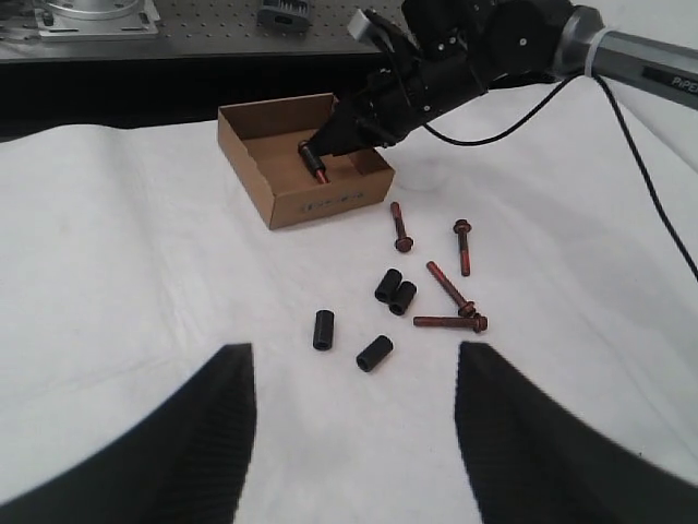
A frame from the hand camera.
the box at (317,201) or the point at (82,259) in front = point at (82,259)
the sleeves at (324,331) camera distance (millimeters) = 497
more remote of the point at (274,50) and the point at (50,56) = point at (274,50)
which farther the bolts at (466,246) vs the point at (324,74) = point at (324,74)
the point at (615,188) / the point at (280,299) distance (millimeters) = 535
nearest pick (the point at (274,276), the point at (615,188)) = point at (274,276)
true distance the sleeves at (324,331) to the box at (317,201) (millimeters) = 153
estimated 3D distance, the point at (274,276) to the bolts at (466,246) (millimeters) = 228
